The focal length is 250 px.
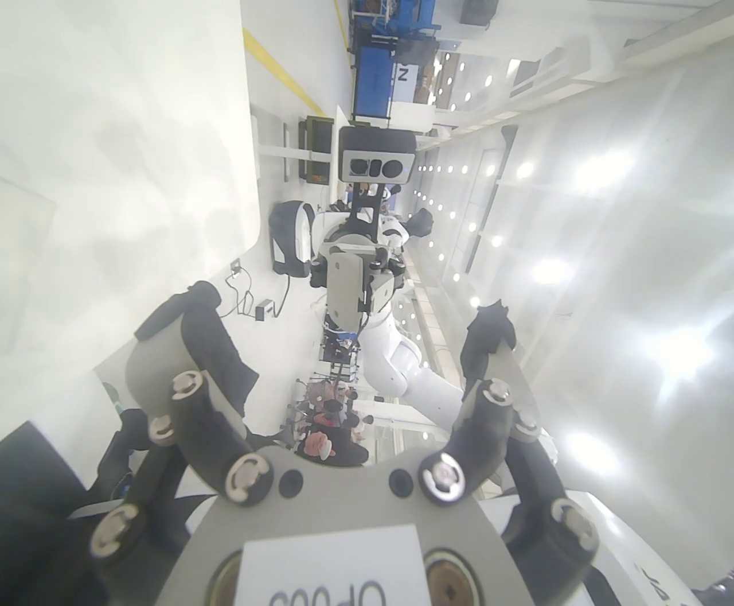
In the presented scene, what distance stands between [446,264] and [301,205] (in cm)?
546.2

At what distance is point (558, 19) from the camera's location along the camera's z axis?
3.871 m

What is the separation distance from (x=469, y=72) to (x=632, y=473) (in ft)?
23.745

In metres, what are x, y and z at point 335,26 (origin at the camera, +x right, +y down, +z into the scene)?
(-0.236, -3.731, 3.476)

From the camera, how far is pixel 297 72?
7.874ft

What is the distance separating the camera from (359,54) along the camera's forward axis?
4658 millimetres

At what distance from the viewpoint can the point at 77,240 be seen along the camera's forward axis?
8.13 inches

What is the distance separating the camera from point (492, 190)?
5.664 meters

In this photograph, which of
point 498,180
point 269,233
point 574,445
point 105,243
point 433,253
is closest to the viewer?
point 105,243

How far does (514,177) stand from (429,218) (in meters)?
4.269

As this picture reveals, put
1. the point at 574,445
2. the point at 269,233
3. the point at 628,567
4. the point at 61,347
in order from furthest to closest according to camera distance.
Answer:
the point at 574,445, the point at 269,233, the point at 628,567, the point at 61,347

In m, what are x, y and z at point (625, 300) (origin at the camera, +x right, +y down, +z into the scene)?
(3.615, -0.001, 3.390)

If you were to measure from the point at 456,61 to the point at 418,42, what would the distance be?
1207 millimetres

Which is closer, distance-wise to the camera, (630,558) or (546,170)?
(630,558)

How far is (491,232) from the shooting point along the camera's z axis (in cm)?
567.4

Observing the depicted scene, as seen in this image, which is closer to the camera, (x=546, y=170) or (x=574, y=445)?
(x=574, y=445)

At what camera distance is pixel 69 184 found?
0.196 meters

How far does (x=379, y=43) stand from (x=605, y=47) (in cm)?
342.8

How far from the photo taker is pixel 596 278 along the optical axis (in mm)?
3735

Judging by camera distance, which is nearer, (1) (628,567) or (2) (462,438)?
(2) (462,438)

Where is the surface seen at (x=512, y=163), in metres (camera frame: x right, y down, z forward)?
(3.274, -2.819, 5.242)

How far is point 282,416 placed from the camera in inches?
132.52

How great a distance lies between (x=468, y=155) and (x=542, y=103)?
163.4 centimetres
